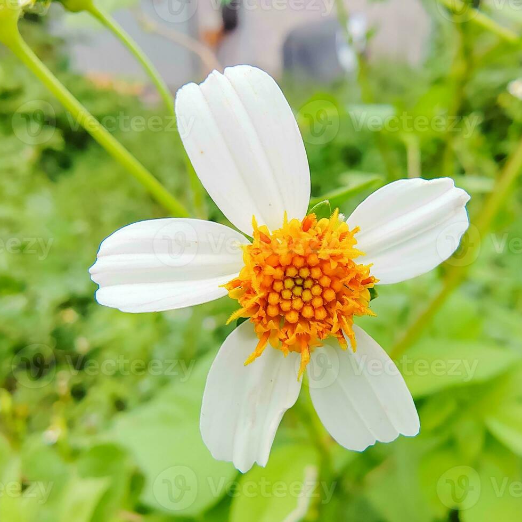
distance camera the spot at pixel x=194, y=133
Its depth is about 0.045 metres.
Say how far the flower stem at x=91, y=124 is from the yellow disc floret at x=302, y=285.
They're about 0.021 metres apart.
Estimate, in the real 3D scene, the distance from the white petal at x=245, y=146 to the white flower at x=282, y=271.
About 0.010 metres apart.
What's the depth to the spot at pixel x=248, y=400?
It's 0.047 metres away.
